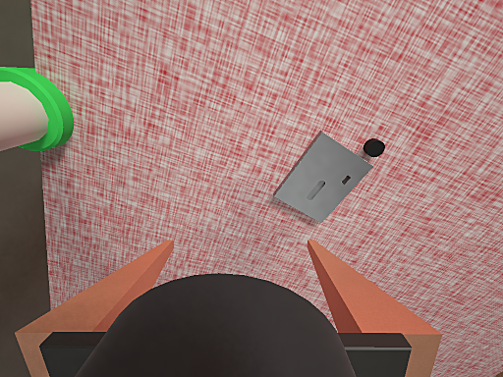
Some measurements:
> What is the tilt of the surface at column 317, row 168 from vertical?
90°
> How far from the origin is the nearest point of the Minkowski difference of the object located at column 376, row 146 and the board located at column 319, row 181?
7 mm
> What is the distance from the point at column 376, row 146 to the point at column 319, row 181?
77 mm
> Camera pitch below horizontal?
64°
